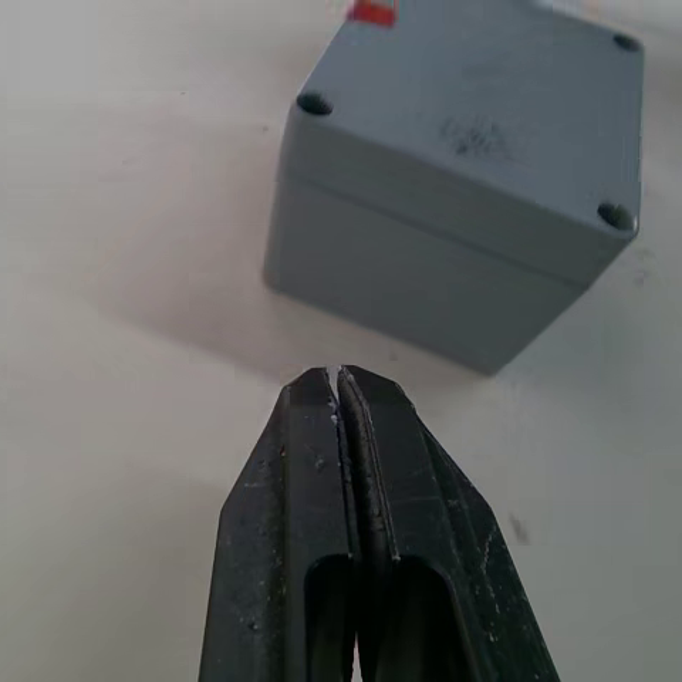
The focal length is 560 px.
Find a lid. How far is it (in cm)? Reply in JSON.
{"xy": [479, 107], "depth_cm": 11.7}
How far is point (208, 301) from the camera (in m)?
0.15
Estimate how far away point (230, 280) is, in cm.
15.1
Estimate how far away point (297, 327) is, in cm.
14.7
